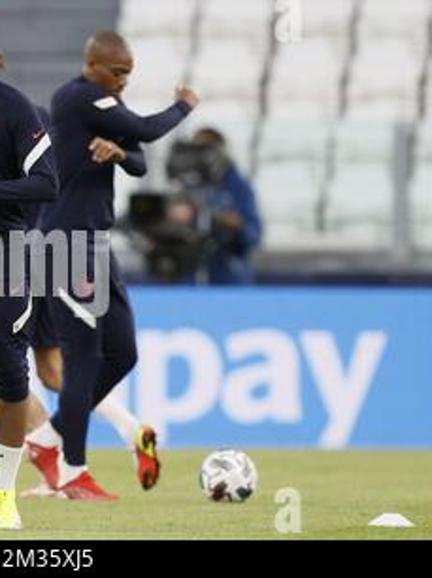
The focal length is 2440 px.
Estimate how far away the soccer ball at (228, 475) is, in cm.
1178.9
